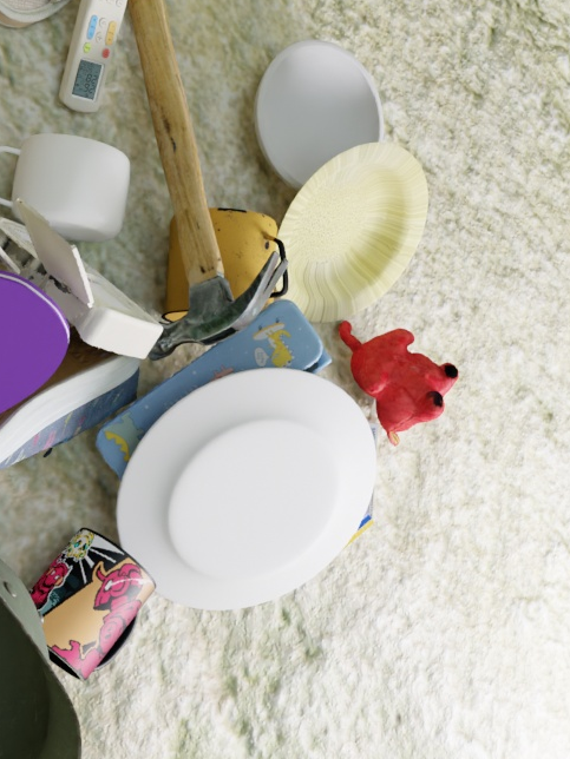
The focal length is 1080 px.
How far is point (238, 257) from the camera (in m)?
0.910
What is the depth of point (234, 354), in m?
0.904
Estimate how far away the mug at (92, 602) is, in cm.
91.4
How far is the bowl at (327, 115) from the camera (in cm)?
105.0
